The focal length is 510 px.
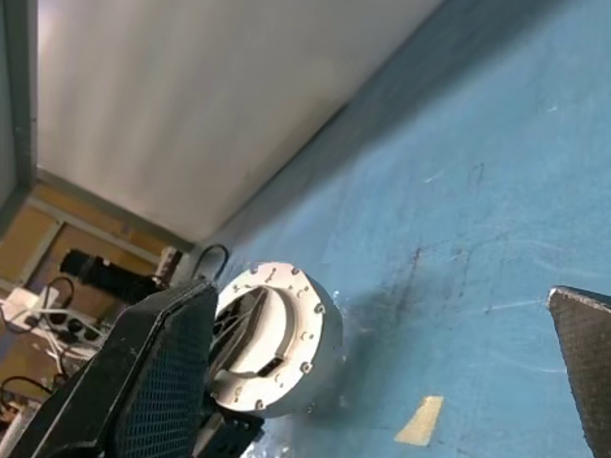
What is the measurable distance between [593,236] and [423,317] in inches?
4.24

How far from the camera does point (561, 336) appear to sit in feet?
0.319

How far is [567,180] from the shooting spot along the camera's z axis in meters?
0.242

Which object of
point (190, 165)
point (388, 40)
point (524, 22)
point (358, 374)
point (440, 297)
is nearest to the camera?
point (440, 297)

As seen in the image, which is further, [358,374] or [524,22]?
[524,22]

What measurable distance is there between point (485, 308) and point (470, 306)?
0.012m

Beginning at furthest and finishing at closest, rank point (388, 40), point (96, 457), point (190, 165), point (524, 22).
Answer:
point (190, 165) > point (388, 40) > point (524, 22) > point (96, 457)

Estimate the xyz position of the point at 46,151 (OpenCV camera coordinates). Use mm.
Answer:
(-512, -153, 1032)

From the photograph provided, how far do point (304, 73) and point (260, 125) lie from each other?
0.470 ft

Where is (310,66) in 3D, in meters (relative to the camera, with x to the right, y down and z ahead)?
(0.007, -0.204, 0.653)

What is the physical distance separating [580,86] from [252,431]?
10.71 inches

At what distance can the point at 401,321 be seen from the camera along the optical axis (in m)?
0.309

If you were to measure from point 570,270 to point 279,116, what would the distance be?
589mm

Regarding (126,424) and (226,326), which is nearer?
(126,424)

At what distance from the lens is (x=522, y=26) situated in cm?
36.2

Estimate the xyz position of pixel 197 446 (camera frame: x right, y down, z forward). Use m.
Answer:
(-0.061, 0.123, 0.287)

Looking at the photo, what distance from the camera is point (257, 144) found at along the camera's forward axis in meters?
0.824

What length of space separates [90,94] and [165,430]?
0.867 metres

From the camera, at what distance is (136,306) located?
3.32 inches

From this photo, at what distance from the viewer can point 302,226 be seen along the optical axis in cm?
58.4

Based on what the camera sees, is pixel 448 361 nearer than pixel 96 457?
No

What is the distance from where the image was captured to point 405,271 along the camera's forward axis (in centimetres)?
33.5

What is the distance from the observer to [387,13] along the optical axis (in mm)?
554
